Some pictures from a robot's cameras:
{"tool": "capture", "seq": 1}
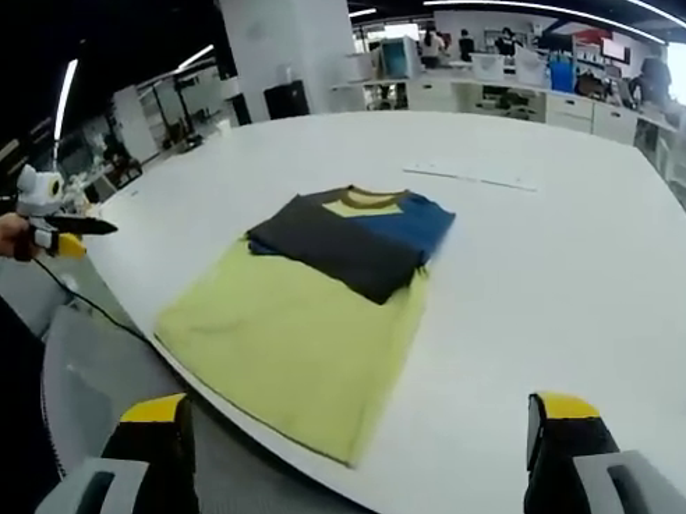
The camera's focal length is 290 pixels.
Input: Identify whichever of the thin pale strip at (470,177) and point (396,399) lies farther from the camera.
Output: the thin pale strip at (470,177)
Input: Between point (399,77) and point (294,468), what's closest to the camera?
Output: point (294,468)
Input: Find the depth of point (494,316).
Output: 29.3 cm
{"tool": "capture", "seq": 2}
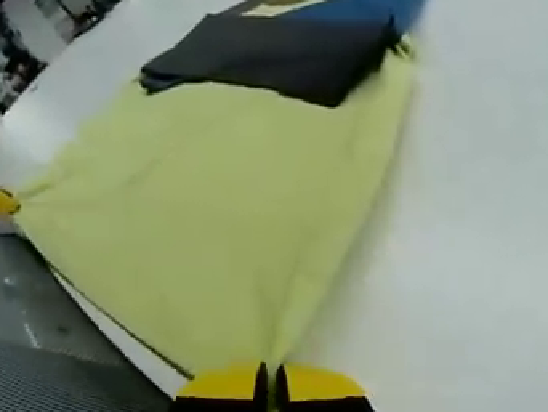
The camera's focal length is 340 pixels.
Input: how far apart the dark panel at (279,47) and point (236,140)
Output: 11.5 cm
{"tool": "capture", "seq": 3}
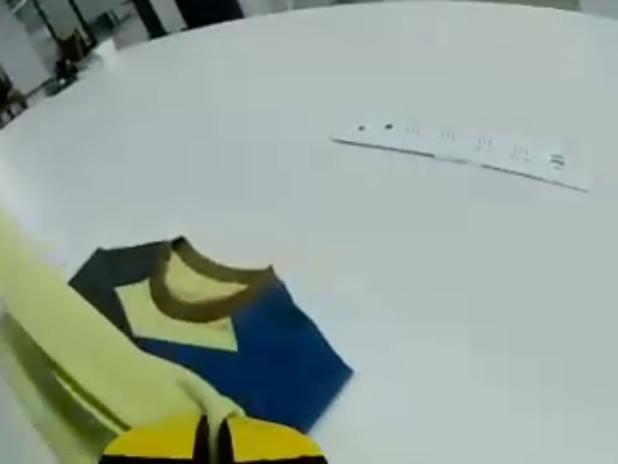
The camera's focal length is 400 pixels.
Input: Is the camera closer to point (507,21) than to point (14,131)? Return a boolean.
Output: true
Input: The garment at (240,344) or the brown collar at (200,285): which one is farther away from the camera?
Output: the brown collar
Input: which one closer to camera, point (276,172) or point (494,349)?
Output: point (494,349)
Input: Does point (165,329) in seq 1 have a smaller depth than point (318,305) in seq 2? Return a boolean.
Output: false
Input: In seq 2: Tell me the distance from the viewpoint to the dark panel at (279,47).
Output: 28.7 cm
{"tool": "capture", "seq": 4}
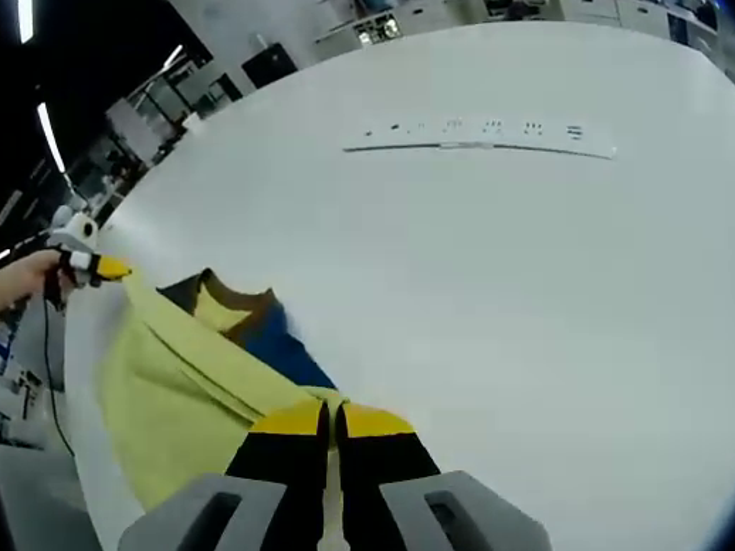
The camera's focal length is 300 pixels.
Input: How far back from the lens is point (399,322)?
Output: 18.0 cm
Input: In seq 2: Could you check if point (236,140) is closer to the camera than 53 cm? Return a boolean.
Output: true
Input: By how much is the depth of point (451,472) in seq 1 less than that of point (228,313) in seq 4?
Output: 5.6 cm
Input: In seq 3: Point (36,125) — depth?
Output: 105.8 cm
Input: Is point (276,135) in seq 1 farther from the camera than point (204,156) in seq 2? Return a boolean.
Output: true
